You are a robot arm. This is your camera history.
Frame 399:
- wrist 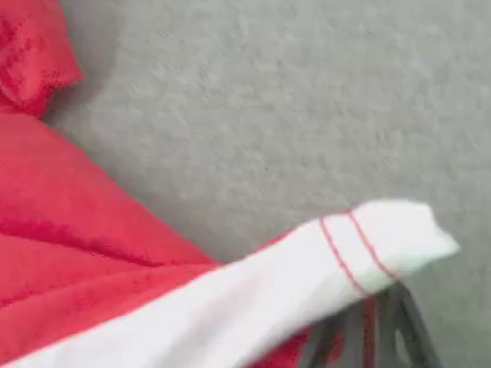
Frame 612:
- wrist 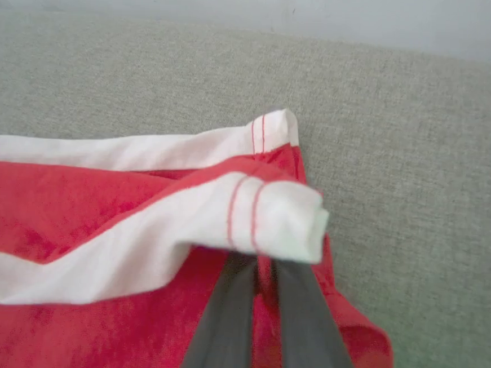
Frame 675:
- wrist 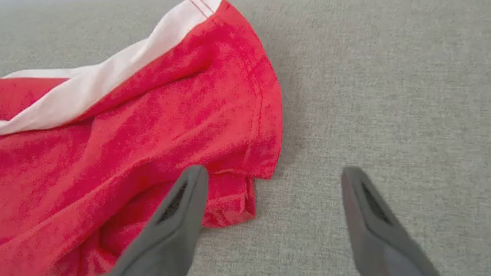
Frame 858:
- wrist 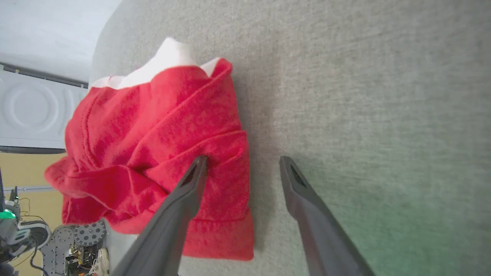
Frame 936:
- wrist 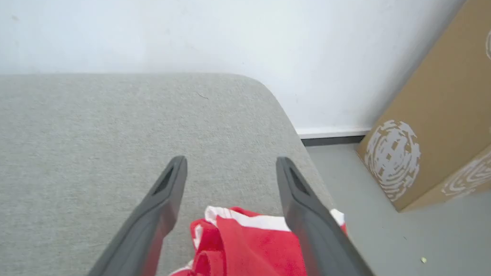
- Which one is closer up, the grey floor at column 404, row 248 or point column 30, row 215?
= point column 30, row 215
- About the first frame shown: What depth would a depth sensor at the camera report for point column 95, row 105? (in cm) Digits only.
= 16.8
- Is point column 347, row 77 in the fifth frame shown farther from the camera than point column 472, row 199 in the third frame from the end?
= Yes
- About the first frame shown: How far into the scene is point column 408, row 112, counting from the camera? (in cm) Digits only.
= 12.9
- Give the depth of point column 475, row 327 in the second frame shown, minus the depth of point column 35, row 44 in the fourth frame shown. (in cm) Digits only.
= -67.5
